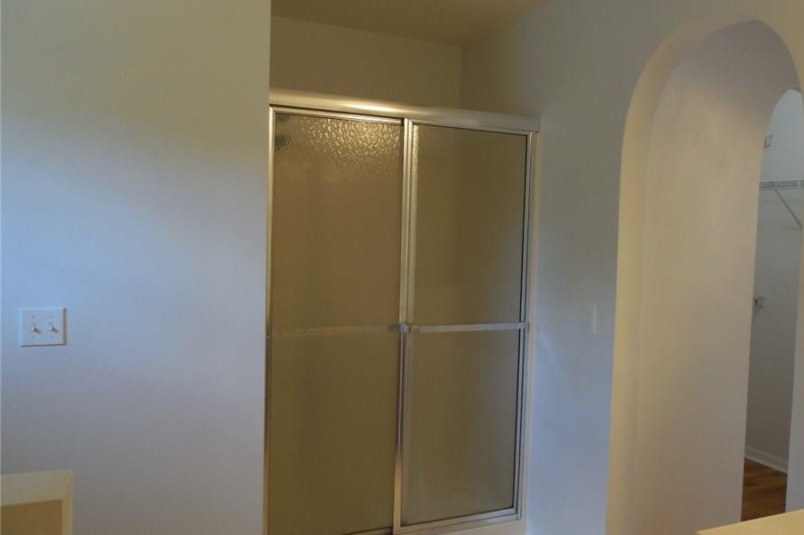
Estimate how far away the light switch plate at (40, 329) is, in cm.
202.0
